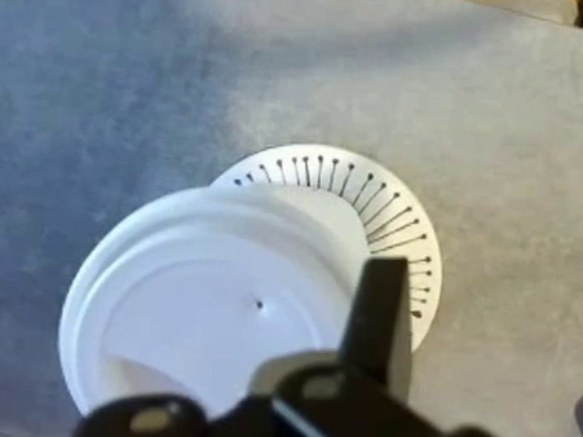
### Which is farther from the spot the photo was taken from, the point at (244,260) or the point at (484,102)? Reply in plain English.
Probably the point at (484,102).

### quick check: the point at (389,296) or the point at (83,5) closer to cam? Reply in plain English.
Looks like the point at (389,296).

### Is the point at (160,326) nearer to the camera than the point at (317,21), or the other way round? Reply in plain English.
The point at (160,326) sits closer.

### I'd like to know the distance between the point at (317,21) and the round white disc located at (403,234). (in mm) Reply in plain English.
It's about 90 millimeters.

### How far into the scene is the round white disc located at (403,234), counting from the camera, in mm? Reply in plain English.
I'd estimate 377 millimeters.

